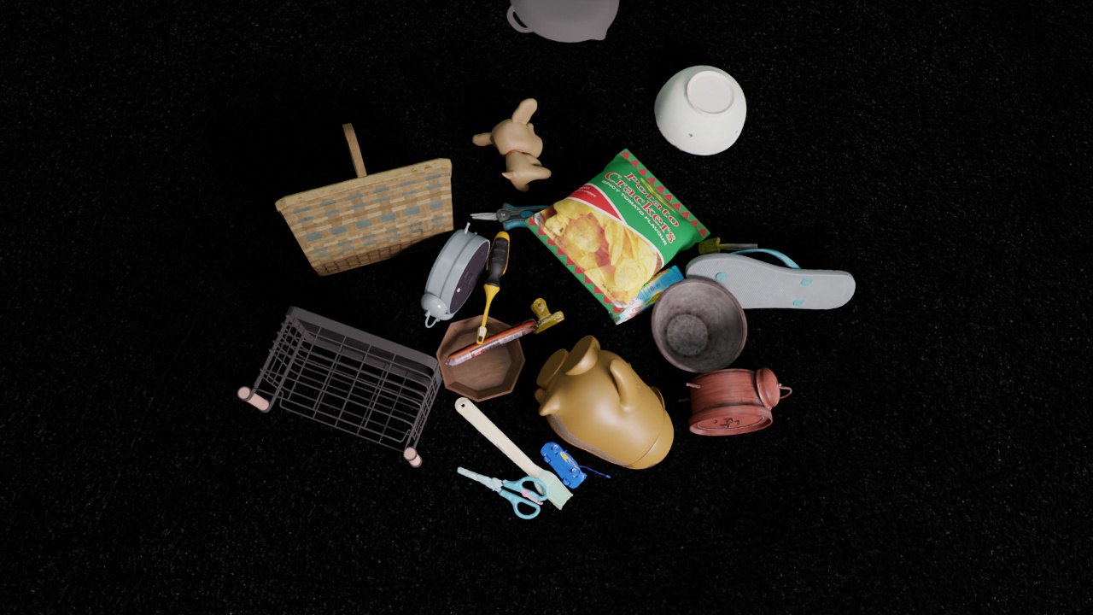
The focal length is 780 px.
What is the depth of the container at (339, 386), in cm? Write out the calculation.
Edges: (237, 393), (422, 460)
True size across the view ≈ 26.5 cm
Apparent size = √((422 − 237)² + (460 − 393)²) = 197 px
Distance from the camera = focal length × true size / apparent size = 780 × 26.5 / 197 = 104.9 cm
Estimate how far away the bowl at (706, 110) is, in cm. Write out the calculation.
Edges: (654, 110), (747, 110)
True size across the view ≈ 15.4 cm
Apparent size = 747 − 654 = 93 px
Distance from the camera = focal length × true size / apparent size = 780 × 15.4 / 93 = 129.2 cm
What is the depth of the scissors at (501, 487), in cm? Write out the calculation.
Edges: (460, 467), (532, 519)
True size across the view ≈ 12.7 cm
Apparent size = √((532 − 460)² + (519 − 467)²) = 89 px
Distance from the camera = focal length × true size / apparent size = 780 × 12.7 / 89 = 111.3 cm
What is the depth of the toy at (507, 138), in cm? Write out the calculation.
Edges: (504, 119), (546, 179)
True size across the view ≈ 11.3 cm
Apparent size = √((546 − 504)² + (179 − 119)²) = 73 px
Distance from the camera = focal length × true size / apparent size = 780 × 11.3 / 73 = 120.7 cm
